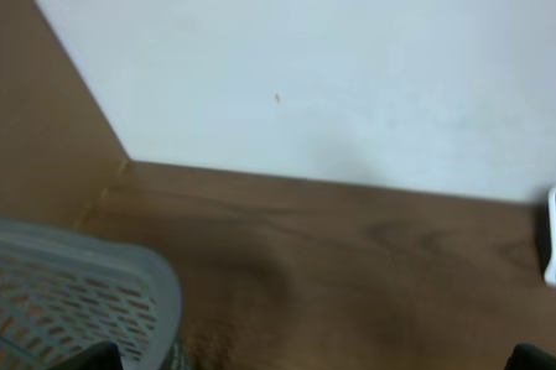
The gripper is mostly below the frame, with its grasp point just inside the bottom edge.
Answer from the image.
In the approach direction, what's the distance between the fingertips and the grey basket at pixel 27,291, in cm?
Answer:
27.7 centimetres more.
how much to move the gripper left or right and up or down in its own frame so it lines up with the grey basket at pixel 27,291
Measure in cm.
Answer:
Move the gripper 30.0 centimetres left and 18.0 centimetres down.
